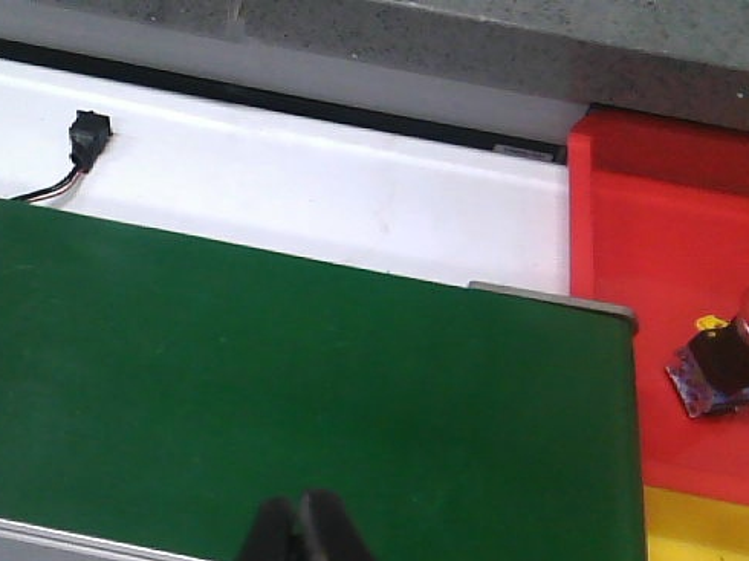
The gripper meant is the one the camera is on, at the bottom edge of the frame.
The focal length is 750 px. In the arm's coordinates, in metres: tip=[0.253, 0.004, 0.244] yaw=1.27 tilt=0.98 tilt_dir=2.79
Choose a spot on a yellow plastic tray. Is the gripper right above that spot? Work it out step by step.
Yellow plastic tray: at (716, 551)
Where the gripper would land: below the image
Error right in the image ≈ 0.211 m
Error up in the image ≈ 0.086 m
Image right, in the arm's axes = (cos(yaw), sin(yaw)) = (cos(1.27), sin(1.27)) = (0.296, 0.955)
Image up, in the arm's axes = (-sin(yaw), cos(yaw)) = (-0.955, 0.296)
Move = error right * image right + error up * image up = 0.211 * (0.296, 0.955) + 0.086 * (-0.955, 0.296) = (-0.020, 0.227) m
Target = tip + move = (0.253, 0.004) + (-0.020, 0.227) = (0.233, 0.231) m
Distance to move = sqrt((-0.020)^2 + 0.227^2) = 0.228 m
Lined up (within 0.02 m)? 0.228 >= 0.02, so no
